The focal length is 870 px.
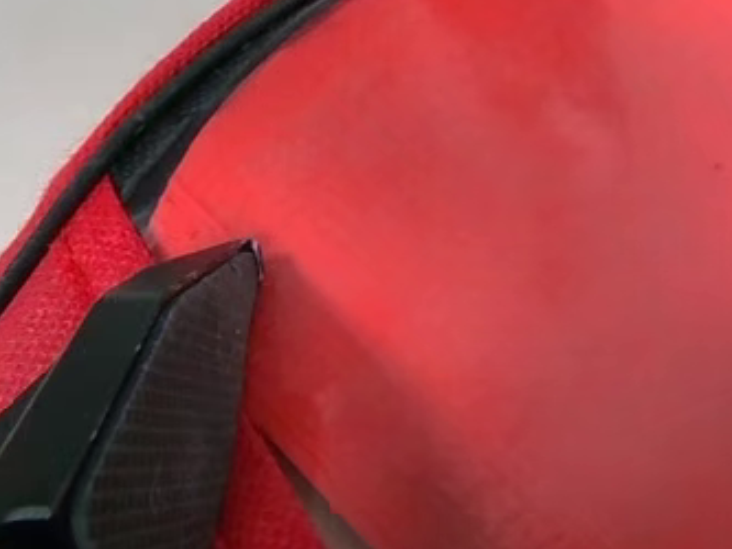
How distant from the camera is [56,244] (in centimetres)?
10.0

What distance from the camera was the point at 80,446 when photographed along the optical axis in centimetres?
6.5

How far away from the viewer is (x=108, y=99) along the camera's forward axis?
0.396ft

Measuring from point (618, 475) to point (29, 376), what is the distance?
0.06 metres

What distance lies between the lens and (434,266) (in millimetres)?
100

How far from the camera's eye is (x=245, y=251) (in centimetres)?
9.5

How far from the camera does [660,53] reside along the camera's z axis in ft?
0.34

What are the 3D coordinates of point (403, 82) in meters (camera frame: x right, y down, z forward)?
(0.005, -0.024, 0.105)

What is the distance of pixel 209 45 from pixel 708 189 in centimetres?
6.3

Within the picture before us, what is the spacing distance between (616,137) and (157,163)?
0.06 meters

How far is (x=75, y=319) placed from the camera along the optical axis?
9.8cm

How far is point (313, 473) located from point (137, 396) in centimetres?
2.9

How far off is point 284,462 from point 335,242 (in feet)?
0.08

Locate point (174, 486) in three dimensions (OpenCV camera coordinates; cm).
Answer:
(-1.6, 1.8, 7.6)

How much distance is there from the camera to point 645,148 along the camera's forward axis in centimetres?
10.2

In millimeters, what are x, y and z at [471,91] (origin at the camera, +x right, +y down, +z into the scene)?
(13, -23, 105)

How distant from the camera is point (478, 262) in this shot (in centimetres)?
9.9

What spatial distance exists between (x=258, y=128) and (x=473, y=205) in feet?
0.09
